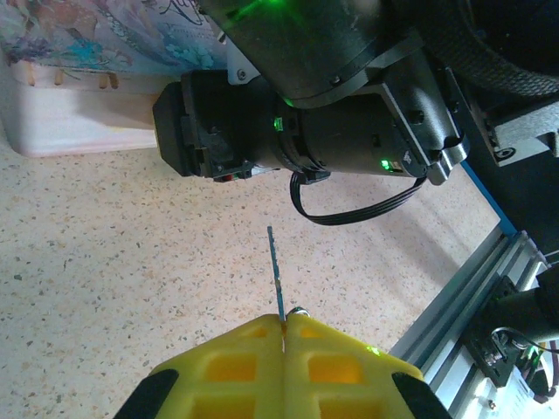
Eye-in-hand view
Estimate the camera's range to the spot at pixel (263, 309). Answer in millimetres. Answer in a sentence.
The z-distance from the camera to the spot at pixel (263, 309) is 281 millimetres.
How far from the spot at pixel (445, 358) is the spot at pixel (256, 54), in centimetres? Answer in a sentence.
The distance separating the spot at pixel (256, 54) and the spot at pixel (445, 358) is roughly 39.0 centimetres.
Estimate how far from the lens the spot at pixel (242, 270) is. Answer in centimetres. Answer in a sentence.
In this image, the depth of the spot at pixel (242, 270) is roughly 28.8 centimetres.
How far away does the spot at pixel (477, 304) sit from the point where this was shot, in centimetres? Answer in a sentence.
Relative to the camera, the spot at pixel (477, 304) sits at a depth of 46.3 centimetres.
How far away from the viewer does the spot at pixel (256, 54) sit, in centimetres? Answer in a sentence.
The distance between the lens and the spot at pixel (256, 54) is 11.1 centimetres.
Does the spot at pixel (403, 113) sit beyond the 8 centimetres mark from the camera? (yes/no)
Yes
